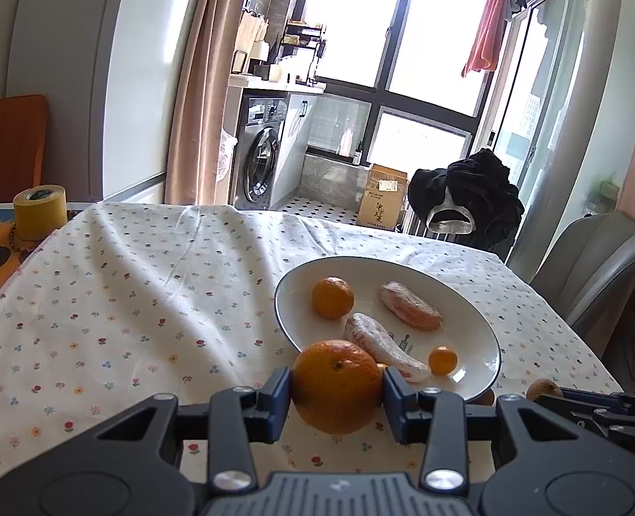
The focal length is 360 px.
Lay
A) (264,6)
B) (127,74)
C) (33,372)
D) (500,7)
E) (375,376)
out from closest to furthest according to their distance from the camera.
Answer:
1. (375,376)
2. (33,372)
3. (127,74)
4. (500,7)
5. (264,6)

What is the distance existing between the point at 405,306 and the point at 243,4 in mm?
1263

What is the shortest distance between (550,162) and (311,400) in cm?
143.7

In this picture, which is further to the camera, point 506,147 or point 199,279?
point 506,147

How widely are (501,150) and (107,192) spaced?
2005 millimetres

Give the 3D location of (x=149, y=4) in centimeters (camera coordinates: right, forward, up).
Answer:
(-47.5, 74.1, 71.4)

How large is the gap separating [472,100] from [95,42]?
8.578 feet

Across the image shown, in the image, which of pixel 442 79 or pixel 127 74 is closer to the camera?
pixel 127 74

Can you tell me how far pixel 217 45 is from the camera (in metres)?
1.07

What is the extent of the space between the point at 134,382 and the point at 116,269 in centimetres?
15.5

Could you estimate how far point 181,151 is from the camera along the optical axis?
1170mm

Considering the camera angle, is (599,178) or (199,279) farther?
(599,178)

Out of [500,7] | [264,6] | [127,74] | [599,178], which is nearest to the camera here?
[127,74]

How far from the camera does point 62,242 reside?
356 millimetres

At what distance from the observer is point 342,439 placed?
0.23 m

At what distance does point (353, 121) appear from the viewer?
2.82 m

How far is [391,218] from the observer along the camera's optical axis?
2564mm

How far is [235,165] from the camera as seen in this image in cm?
166.6

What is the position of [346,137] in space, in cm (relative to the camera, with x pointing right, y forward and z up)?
(23.1, 290.3, 100.5)

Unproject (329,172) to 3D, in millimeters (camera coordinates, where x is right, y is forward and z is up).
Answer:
(94, 2953, 708)

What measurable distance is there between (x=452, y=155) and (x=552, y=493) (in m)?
3.03

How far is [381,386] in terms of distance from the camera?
0.12 meters

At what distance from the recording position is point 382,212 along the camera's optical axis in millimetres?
2584
